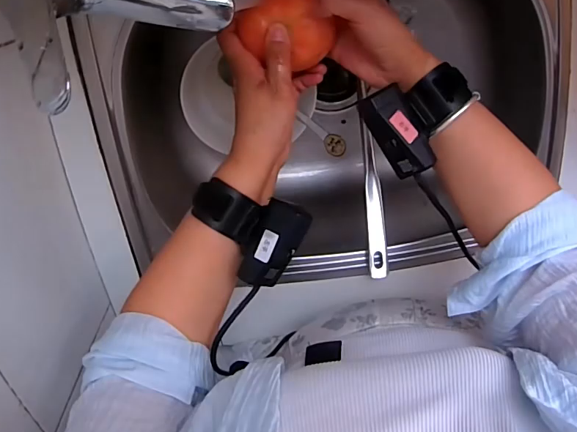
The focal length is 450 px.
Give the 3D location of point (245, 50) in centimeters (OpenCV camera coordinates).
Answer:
(-3.6, -13.9, 35.9)

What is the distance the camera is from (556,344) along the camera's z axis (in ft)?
0.809

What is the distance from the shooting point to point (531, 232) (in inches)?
11.56

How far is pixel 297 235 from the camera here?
34.0 centimetres

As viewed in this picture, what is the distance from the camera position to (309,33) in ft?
1.144

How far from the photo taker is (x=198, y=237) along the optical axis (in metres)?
0.352

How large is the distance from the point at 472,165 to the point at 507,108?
0.838 feet

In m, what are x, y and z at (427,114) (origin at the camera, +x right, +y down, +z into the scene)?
(0.109, -0.075, 0.331)

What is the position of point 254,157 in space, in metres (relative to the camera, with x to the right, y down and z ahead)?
(-0.026, -0.046, 0.351)

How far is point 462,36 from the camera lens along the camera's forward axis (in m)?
0.484

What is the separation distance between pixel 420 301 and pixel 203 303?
227 mm

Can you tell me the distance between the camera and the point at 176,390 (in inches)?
12.04

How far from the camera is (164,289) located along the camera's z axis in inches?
13.70

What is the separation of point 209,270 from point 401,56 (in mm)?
224

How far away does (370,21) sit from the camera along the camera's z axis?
0.314 m
